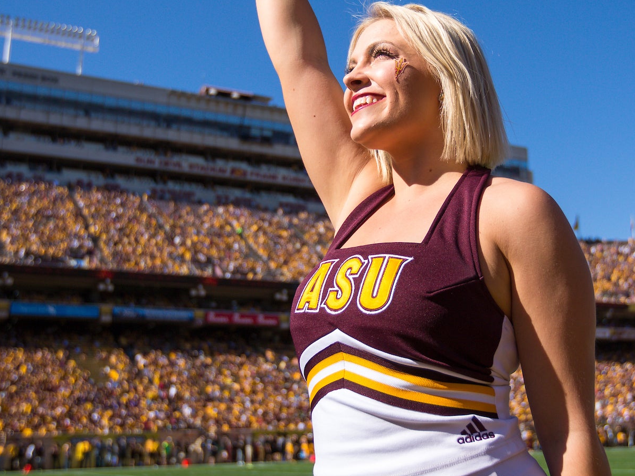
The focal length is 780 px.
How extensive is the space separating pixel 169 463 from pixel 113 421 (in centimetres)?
235

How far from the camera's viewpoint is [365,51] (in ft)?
5.16

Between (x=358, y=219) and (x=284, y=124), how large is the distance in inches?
1869

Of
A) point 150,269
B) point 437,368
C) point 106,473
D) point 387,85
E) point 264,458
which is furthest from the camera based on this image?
point 150,269

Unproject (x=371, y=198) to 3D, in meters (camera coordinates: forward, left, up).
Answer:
(1.64, -0.12, 0.08)

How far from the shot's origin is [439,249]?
1272 mm

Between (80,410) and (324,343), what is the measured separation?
27.0m

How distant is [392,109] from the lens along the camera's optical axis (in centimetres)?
149

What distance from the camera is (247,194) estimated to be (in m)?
46.9

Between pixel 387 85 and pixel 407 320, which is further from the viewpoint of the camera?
pixel 387 85

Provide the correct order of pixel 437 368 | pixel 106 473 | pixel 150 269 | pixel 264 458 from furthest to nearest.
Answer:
pixel 150 269
pixel 264 458
pixel 106 473
pixel 437 368

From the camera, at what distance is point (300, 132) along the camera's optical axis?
6.16 ft

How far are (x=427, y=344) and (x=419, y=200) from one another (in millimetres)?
349

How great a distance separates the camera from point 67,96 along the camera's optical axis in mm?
44609

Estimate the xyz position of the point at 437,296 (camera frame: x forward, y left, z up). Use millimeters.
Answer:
(1217, -188, -92)

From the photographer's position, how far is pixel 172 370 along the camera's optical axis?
100 ft

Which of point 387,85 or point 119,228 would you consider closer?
point 387,85

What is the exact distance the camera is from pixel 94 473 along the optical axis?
21985 millimetres

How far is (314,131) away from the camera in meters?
1.85

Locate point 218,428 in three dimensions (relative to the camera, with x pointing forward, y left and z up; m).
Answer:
(27.81, 3.29, -6.45)

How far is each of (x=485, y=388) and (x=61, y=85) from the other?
4656 centimetres

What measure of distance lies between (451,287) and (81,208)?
1455 inches

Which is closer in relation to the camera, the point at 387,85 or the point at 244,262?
the point at 387,85
